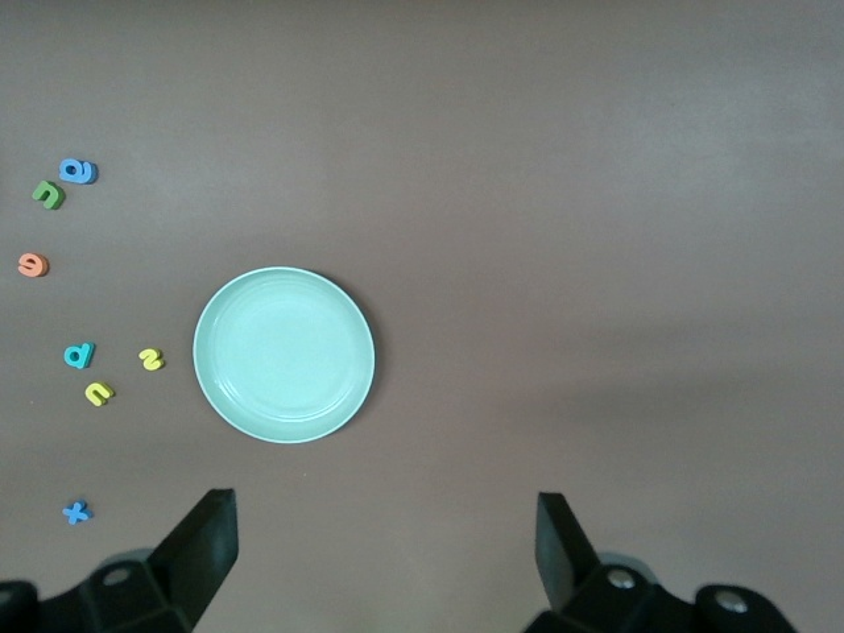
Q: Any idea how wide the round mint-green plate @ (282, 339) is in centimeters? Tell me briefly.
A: The physical width of the round mint-green plate @ (282, 339) comes out to 19.8 centimetres.
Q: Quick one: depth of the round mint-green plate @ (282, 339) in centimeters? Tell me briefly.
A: Seen from the camera, the round mint-green plate @ (282, 339) lies at a depth of 57.6 centimetres.
